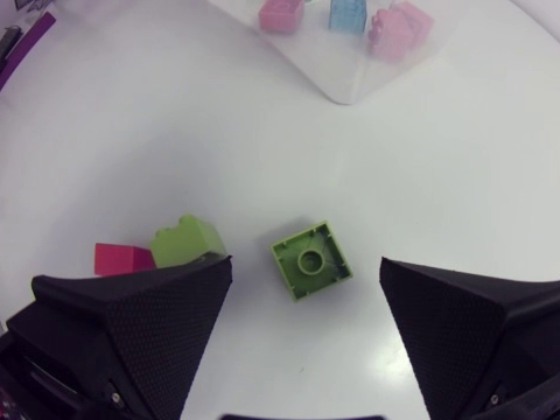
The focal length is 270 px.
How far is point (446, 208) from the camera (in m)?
0.16
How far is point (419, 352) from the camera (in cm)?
7.1
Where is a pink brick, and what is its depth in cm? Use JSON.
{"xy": [281, 12], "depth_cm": 17.5}
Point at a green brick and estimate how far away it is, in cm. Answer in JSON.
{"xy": [308, 254], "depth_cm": 13.2}
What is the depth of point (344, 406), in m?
0.12
